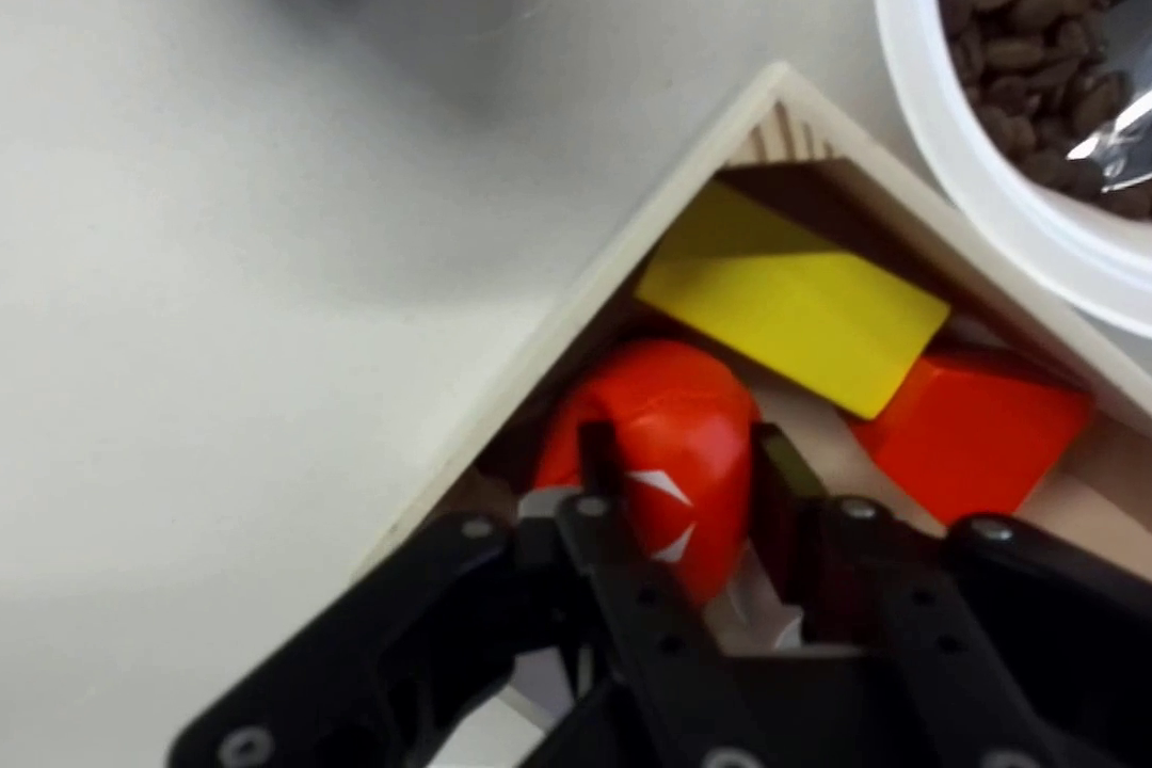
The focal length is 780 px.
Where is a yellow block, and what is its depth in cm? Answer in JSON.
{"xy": [795, 299], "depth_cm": 16.7}
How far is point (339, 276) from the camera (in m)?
0.214
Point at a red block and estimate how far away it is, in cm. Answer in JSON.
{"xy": [971, 427], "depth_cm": 16.2}
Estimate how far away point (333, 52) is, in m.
0.198
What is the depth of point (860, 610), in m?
0.102
